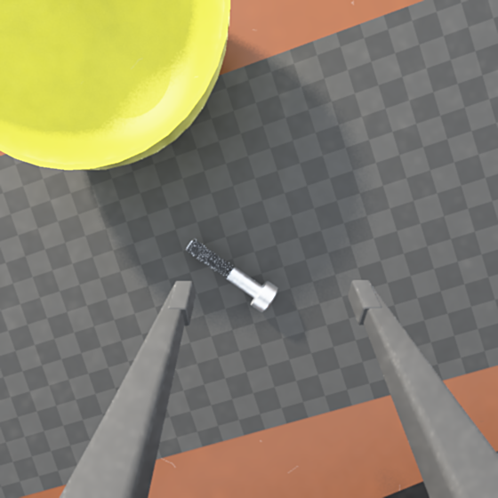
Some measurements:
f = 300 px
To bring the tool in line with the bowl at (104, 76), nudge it left.
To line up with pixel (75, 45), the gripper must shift left.
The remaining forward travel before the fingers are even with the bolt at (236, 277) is 6.9 cm.
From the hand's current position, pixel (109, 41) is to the left.
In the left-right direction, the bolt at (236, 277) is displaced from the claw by 2.0 cm left.
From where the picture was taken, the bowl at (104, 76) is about 23.6 cm away.
